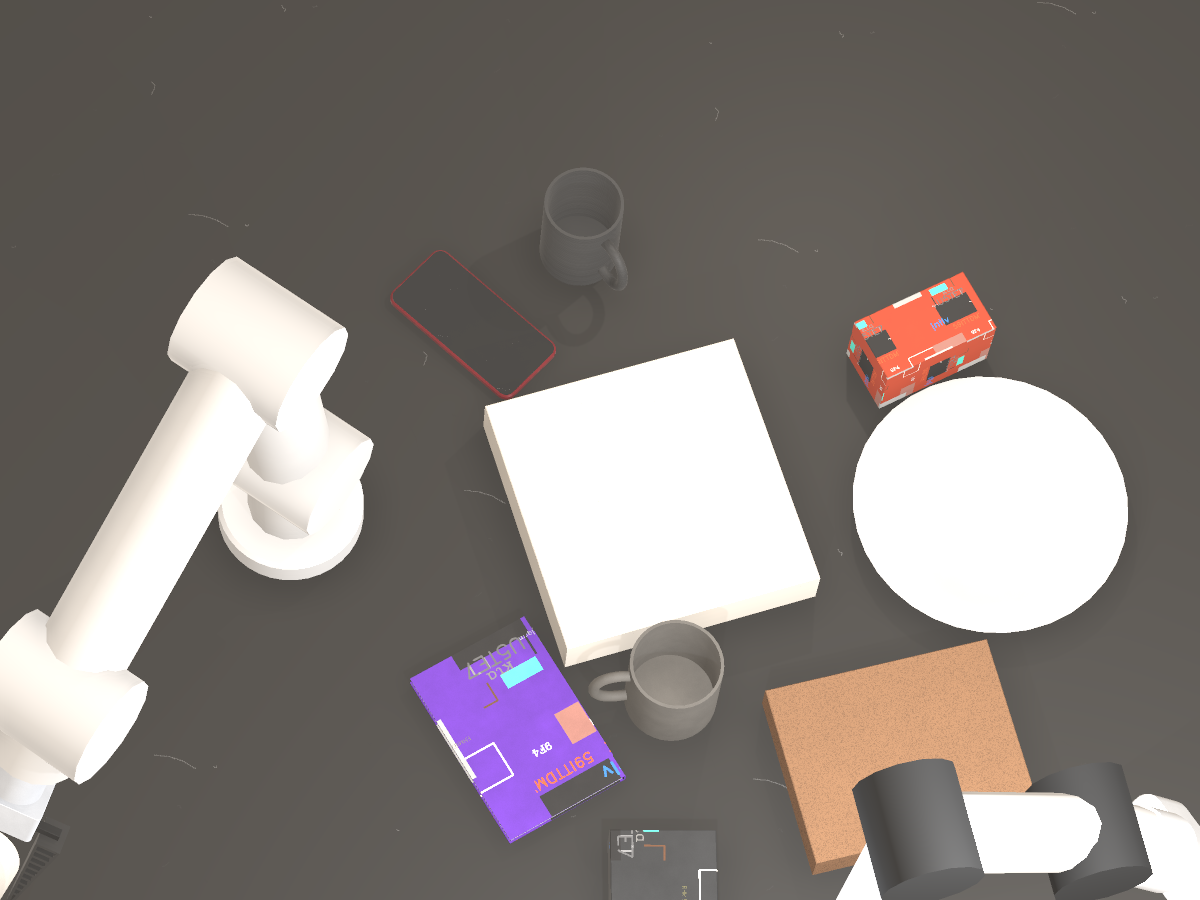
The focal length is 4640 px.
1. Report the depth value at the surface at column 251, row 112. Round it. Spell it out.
fifteen feet
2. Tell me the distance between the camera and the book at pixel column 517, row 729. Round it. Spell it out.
fourteen feet
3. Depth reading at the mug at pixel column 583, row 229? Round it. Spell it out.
fifteen feet
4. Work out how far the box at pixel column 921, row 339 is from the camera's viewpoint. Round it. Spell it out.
fourteen feet
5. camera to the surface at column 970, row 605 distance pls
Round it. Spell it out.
fourteen feet
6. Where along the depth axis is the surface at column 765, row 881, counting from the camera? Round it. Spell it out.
fourteen feet
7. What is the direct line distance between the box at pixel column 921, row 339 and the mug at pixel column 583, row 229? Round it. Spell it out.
one foot
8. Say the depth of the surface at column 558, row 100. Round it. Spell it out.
fifteen feet
